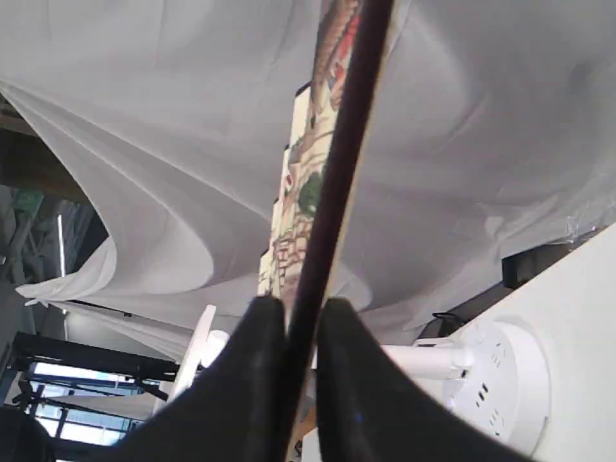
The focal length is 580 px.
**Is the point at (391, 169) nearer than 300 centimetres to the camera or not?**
yes

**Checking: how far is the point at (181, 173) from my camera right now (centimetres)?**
approximately 193.5 centimetres

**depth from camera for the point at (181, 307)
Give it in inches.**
approximately 103.7 inches

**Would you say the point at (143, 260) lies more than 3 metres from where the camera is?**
no

